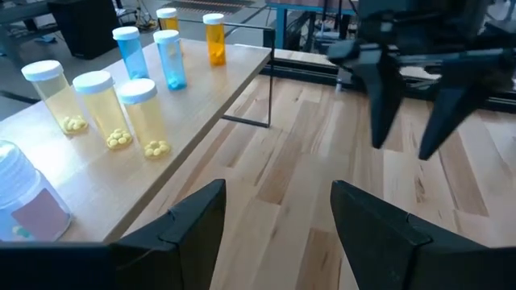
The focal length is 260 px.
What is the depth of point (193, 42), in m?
0.427
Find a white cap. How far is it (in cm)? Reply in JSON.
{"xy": [45, 69], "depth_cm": 21.0}
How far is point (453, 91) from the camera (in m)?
0.217
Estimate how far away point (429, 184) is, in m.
0.382
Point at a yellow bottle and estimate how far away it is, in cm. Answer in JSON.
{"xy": [137, 91], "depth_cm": 18.2}
